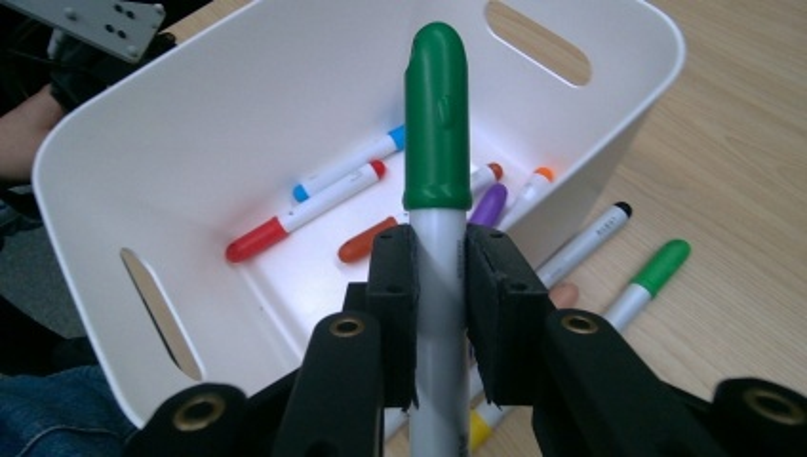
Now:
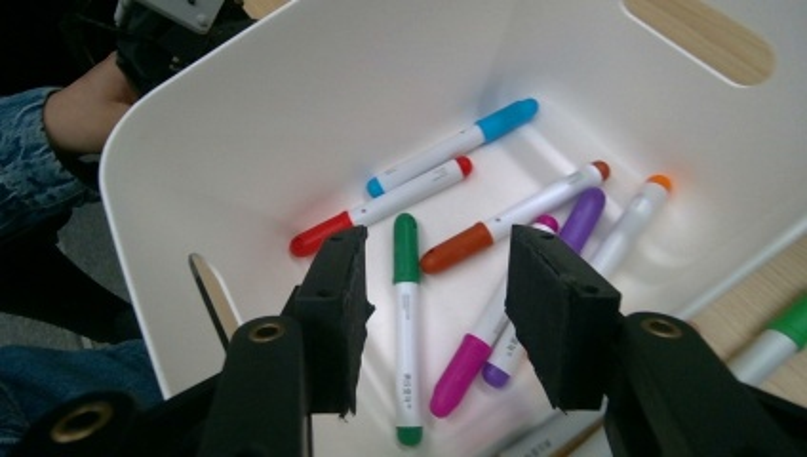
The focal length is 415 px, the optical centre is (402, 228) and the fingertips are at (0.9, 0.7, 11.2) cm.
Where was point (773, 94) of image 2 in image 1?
[597, 91]
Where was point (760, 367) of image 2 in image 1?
[625, 315]
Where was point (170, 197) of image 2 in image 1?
[104, 203]
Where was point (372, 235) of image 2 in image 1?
[300, 235]
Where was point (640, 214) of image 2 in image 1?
[528, 199]
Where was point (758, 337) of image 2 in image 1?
[624, 291]
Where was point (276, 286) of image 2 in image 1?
[215, 292]
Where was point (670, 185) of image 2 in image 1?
[551, 175]
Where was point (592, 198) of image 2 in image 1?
[494, 194]
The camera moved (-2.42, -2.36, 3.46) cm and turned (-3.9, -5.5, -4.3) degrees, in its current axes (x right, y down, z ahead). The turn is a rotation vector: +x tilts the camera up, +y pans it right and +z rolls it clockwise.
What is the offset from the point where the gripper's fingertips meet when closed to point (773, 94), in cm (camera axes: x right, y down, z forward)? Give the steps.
Same point in image 1: (597, 91)
Lens distortion: small
Corrected for the turn = (597, 91) rotated by (3.9, 5.5, 4.3) degrees = (666, 68)
Disparity in x = 666 - 773 = -107 px
Pixels from centre = 666 - 402 = 264 px
Depth = (focal length · move right - pixels from centre · move ahead) / disparity = (415 · (-2.42) - 264 · 3.46) / (-107) = (-1004.3 - 913.44) / (-107) = -1917.74 / (-107) = 17.9 cm
Right of the camera = (x - centre x) · depth / focal length = (773 - 402) · 17.9 / 415 = 16.0 cm
Down from the camera = (y - centre y) · depth / focal length = (94 - 228) · 17.9 / 415 = -5.8 cm
Offset = (right, down, depth) - fingertips = (16.0, -5.8, 17.9) - (0.9, 0.7, 11.2) = (15.1, -6.5, 6.7) cm
Between the fingers? no
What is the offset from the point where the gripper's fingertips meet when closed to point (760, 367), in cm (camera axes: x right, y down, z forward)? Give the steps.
Same point in image 1: (625, 315)
Lens distortion: small
Corrected for the turn = (625, 315) rotated by (3.9, 5.5, 4.3) degrees = (669, 309)
Disparity in x = 669 - 760 = -91 px
Pixels from centre = 669 - 402 = 267 px
Depth = (focal length · move right - pixels from centre · move ahead) / disparity = (415 · (-2.42) - 267 · 3.46) / (-91) = (-1004.3 - 923.82) / (-91) = -1928.12 / (-91) = 21.2 cm
Right of the camera ≈ 18.5 cm
Down from the camera ≈ 7.2 cm
Offset = (right, down, depth) - fingertips = (18.5, 7.2, 21.2) - (0.9, 0.7, 11.2) = (17.6, 6.5, 10.0) cm
Between the fingers? no
